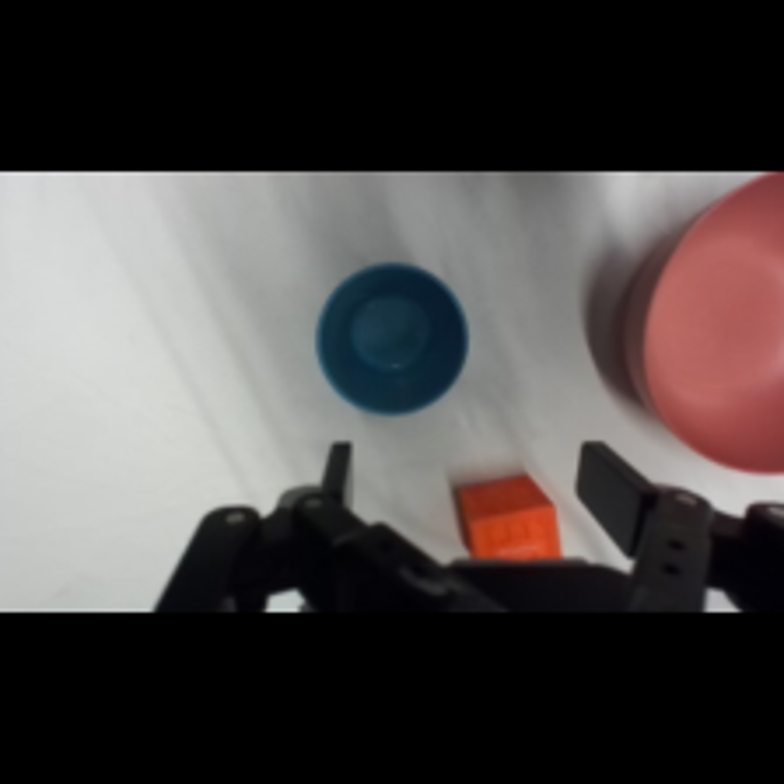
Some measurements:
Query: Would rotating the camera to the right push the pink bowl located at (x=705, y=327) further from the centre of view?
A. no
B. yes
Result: A.
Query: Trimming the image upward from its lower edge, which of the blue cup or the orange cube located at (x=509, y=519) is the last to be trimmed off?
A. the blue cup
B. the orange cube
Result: A.
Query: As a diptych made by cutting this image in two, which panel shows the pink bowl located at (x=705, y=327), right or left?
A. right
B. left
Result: A.
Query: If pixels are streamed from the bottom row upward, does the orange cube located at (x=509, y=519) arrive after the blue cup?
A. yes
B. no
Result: B.
